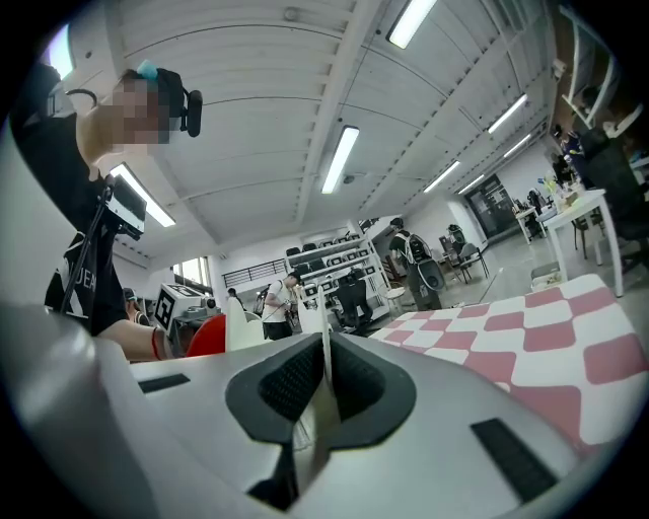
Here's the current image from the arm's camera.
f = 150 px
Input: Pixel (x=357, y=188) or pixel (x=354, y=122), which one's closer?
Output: pixel (x=354, y=122)
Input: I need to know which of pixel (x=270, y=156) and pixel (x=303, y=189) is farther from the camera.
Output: pixel (x=303, y=189)
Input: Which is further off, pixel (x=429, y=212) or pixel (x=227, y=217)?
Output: pixel (x=429, y=212)
